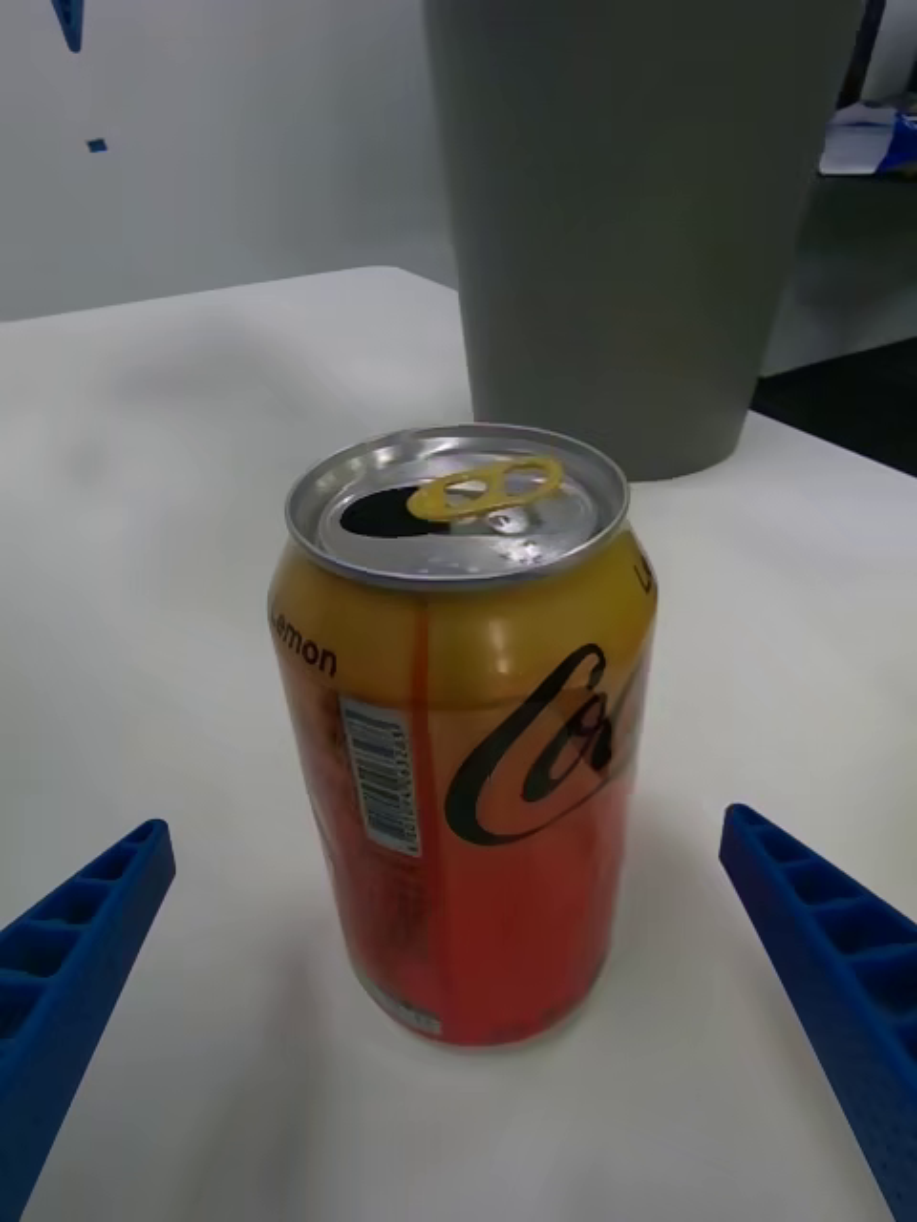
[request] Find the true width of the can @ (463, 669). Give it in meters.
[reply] roughly 0.060 meters
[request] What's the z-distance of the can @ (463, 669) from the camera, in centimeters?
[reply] The depth is 10.3 centimeters.
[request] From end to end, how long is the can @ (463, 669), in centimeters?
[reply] I'd put the can @ (463, 669) at 12.7 centimeters.
